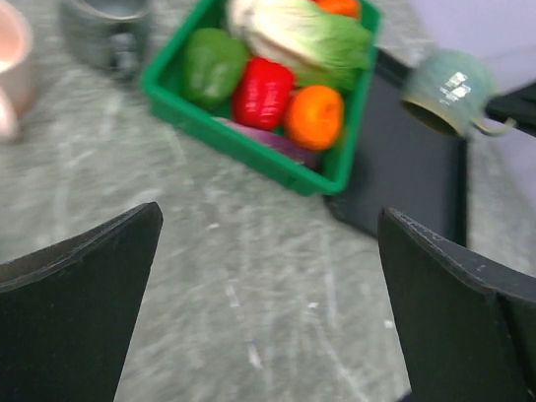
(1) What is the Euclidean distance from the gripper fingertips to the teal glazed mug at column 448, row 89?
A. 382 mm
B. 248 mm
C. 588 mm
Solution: A. 382 mm
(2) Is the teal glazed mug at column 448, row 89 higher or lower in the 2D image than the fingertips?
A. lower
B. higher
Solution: B. higher
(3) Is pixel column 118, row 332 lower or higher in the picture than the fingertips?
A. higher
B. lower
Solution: B. lower
